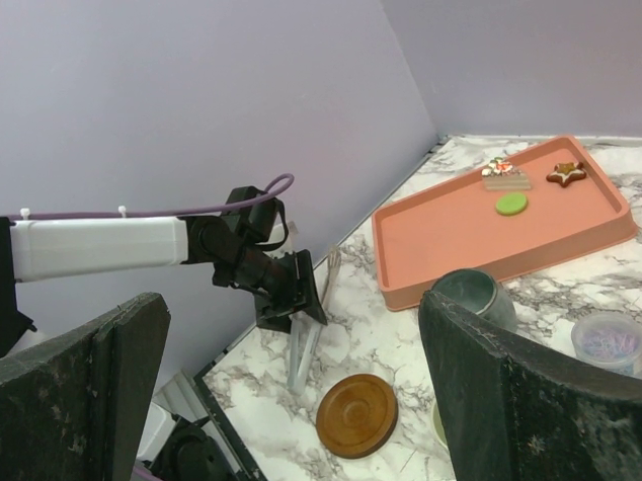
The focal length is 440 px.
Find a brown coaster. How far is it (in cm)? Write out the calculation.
Position in the image: (355, 419)
Edges: (356, 375), (356, 458)
Size in the image = 458 − 375 = 83 px
Physical size ≈ 10.6 cm
Distance = focal length × physical size / size in the image = 440 × 10.6 / 83 = 56.2 cm
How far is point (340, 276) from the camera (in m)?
0.781
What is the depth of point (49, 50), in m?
0.593
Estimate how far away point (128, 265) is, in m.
0.450
